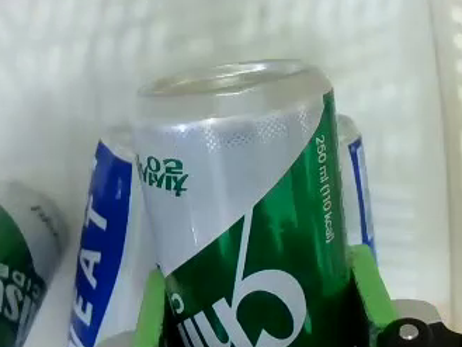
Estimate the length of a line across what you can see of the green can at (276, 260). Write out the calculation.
Actual size ≈ 4.6 cm
Opposite edges: (162, 273), (349, 253)
Apparent size = √((349 − 162)² + (273 − 253)²) = 188 px
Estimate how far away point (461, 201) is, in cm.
23.3
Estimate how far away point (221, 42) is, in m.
0.211
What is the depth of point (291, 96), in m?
0.108
